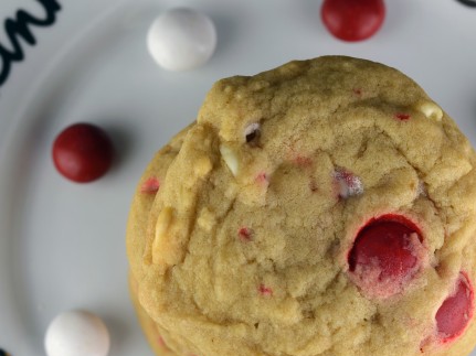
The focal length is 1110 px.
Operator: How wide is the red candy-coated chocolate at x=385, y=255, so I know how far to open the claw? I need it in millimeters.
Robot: 14 mm
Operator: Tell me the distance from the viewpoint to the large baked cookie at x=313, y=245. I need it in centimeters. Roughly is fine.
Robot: 19 cm
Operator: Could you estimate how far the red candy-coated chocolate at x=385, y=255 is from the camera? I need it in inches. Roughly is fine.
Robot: 7 in
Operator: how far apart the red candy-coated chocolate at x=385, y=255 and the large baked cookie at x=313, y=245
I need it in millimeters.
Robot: 13 mm
